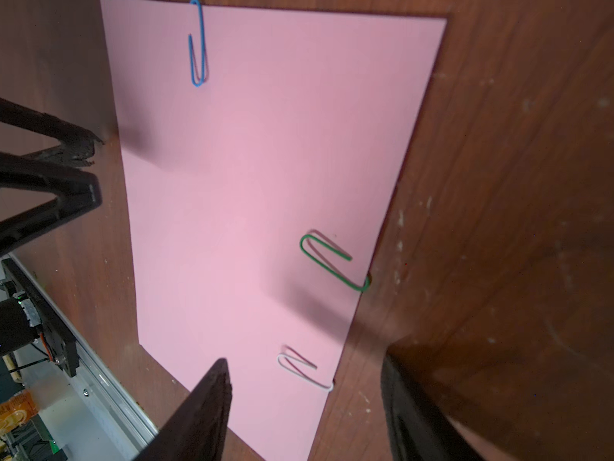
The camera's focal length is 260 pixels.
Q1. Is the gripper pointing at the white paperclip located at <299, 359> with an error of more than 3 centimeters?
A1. Nope.

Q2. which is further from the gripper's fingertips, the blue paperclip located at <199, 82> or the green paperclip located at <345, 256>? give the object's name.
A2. The blue paperclip.

